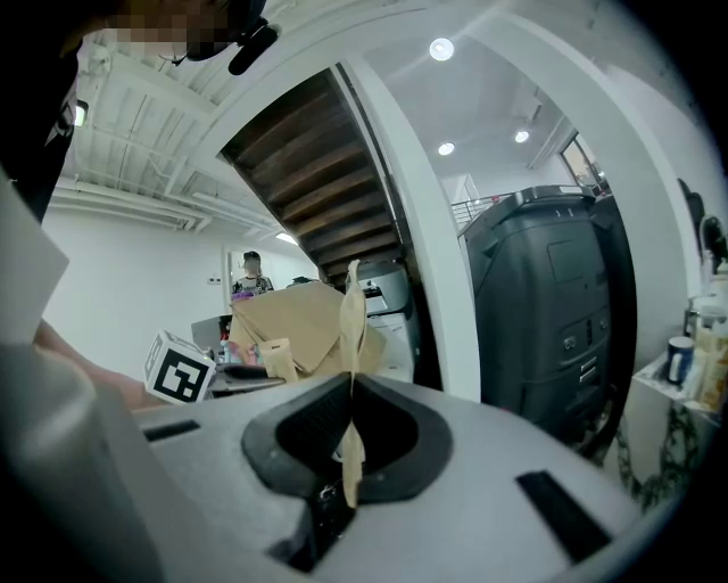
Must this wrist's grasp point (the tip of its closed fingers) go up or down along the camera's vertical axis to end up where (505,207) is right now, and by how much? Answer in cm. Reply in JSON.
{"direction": "up", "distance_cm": 31.2}

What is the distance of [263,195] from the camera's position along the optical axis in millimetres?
1579

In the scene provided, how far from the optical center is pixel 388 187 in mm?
1740

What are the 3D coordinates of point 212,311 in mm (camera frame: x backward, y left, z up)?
(-2018, 2041, -290)

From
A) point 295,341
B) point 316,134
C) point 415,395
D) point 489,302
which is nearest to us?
point 415,395

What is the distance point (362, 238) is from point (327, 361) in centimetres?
193.7

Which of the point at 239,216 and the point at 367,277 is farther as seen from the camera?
the point at 239,216

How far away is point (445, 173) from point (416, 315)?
6088 mm

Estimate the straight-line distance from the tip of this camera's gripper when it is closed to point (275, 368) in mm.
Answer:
207

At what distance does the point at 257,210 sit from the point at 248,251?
812 mm

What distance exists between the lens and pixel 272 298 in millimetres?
489

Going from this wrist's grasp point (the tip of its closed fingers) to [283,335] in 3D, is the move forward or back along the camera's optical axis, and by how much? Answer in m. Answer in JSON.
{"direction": "forward", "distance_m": 0.285}

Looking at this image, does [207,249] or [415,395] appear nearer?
[415,395]

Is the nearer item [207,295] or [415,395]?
[415,395]

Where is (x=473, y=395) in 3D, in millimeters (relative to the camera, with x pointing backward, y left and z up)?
(-405, -349, -310)

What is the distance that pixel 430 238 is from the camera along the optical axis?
46.1 centimetres

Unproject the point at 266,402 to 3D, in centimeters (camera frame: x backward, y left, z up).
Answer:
(-6.6, 4.1, -5.1)

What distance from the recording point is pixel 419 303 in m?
1.908

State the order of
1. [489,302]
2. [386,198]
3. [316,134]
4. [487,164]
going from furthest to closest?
[487,164] > [386,198] > [316,134] > [489,302]

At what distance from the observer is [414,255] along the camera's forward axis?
2.131 m

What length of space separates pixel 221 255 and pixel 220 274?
30.7 cm

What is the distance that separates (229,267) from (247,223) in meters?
0.724

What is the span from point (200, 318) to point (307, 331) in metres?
2.443

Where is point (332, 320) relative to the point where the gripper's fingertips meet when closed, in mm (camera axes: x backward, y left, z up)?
(-482, 74, -50)

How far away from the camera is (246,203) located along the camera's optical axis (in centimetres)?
205.7

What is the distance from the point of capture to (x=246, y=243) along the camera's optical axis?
8.590 feet

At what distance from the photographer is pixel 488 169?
4167 millimetres
